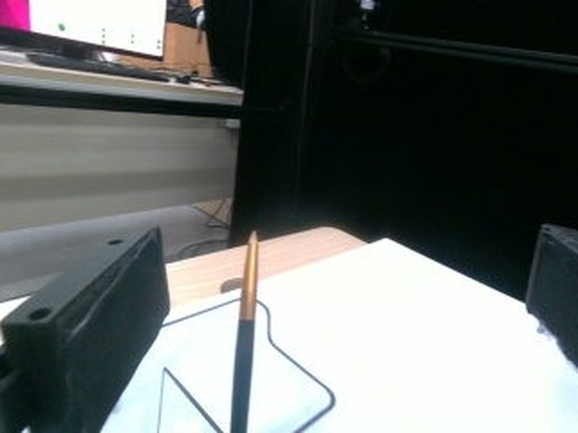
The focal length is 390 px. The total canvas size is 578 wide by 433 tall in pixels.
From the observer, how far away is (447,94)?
44.88 inches

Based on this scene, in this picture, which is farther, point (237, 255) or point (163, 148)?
point (163, 148)

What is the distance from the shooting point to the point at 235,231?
153.0 centimetres

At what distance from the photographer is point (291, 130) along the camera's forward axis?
141.8cm

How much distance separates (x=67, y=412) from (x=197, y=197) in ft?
5.808

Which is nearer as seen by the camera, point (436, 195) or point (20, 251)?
point (436, 195)

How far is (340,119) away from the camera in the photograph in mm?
1451

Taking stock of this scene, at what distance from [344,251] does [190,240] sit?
1.554m

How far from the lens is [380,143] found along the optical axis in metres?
1.333

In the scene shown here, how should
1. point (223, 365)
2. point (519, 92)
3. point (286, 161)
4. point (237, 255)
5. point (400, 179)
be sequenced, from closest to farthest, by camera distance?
point (223, 365) → point (237, 255) → point (519, 92) → point (400, 179) → point (286, 161)

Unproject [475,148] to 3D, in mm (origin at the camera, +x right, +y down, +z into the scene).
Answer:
(537, -195, 1094)

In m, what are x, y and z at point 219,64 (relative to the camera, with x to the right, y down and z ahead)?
(-0.364, -0.806, 2.085)

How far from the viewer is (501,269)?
3.581ft

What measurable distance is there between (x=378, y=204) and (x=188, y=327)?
3.742ft

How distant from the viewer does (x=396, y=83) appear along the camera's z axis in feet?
4.143

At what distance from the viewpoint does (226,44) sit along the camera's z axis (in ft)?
6.611

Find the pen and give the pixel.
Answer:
[244, 352]

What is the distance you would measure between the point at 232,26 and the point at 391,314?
1939mm
